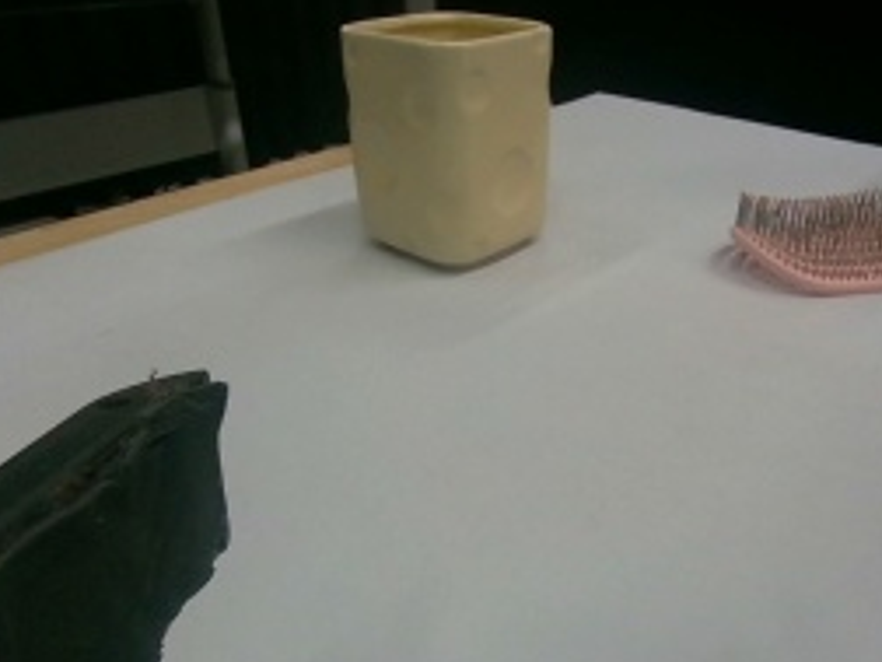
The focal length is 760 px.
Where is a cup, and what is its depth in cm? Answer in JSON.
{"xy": [446, 68], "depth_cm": 33.0}
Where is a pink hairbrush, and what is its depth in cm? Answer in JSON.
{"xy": [866, 243], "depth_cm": 39.2}
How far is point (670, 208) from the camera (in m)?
0.47
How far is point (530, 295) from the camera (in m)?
0.37
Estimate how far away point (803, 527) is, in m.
0.24
